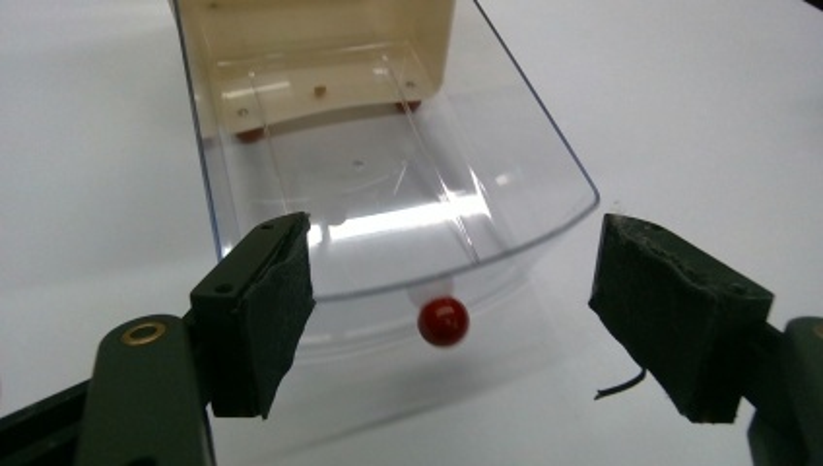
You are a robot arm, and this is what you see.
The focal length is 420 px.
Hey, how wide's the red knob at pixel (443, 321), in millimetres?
About 17 millimetres across.
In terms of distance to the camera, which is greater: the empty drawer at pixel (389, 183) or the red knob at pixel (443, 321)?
the empty drawer
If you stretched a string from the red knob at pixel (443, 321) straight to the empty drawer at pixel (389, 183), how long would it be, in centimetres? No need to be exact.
Close to 10 centimetres.
